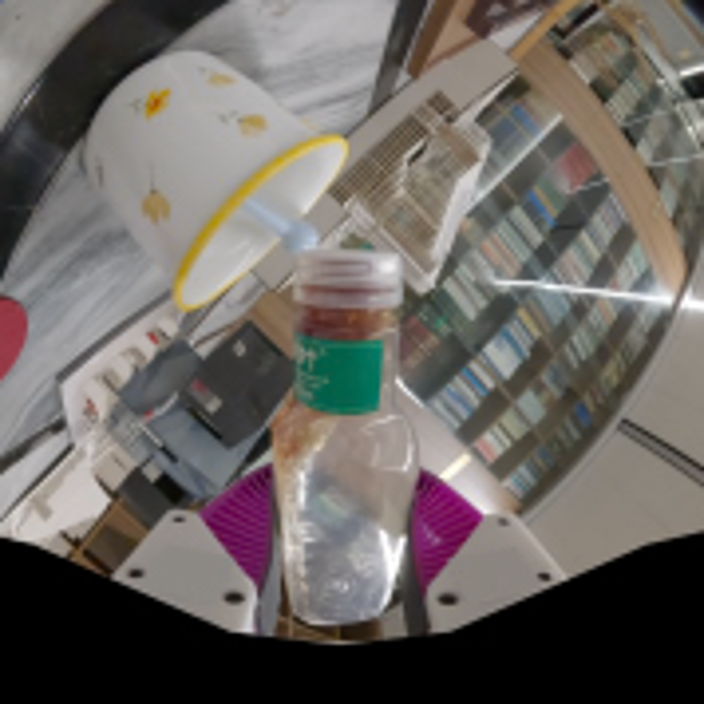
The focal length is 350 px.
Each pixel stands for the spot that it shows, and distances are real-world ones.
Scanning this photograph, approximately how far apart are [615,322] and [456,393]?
1.490 m

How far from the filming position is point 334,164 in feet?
0.475

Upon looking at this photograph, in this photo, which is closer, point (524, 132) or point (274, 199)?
point (274, 199)

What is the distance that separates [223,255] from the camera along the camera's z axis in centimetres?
15.3

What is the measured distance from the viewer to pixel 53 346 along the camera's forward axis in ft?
0.645

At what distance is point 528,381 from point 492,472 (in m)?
0.727

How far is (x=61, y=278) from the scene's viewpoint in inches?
6.16

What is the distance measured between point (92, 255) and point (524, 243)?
2279mm

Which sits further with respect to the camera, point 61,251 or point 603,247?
point 603,247

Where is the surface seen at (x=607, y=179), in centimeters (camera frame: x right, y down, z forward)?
(202.1, -129.3, 186.2)

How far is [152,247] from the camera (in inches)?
4.26

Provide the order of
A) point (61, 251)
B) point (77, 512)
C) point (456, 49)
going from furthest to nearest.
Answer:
1. point (77, 512)
2. point (456, 49)
3. point (61, 251)

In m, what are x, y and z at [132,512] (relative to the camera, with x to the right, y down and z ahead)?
(-1.613, 1.230, 1.975)

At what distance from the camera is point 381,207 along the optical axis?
44.8 centimetres

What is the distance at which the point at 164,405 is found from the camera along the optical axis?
1.204 ft

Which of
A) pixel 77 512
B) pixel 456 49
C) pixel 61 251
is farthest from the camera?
pixel 77 512

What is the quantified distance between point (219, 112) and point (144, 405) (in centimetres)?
35.9

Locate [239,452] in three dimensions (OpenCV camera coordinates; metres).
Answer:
(-0.146, 0.133, 0.423)

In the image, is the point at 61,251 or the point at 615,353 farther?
the point at 615,353

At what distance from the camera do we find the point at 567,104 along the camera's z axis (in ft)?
5.564

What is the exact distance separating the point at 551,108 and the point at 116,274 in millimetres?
2818

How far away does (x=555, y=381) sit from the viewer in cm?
218.9

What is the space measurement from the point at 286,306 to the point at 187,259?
1870 mm
